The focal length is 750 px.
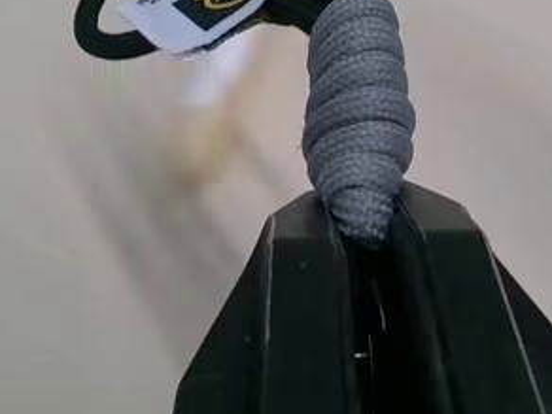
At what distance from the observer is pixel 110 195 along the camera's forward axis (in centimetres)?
24.8

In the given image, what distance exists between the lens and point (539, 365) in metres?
0.064

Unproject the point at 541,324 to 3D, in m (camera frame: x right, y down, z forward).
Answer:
(0.024, 0.011, 0.067)

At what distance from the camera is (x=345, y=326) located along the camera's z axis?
67 mm

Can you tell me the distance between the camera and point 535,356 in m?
0.064

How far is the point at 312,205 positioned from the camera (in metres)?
0.088

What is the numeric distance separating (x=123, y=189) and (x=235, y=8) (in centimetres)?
14.6

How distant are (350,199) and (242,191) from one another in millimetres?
152

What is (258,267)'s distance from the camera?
0.077 metres

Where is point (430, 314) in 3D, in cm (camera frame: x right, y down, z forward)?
(1.4, 1.0, 6.7)

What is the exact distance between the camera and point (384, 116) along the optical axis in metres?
0.092

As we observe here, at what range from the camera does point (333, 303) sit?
0.069 metres

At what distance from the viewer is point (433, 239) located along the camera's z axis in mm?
75

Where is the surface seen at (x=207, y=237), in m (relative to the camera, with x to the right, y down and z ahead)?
(-0.020, 0.009, 0.229)
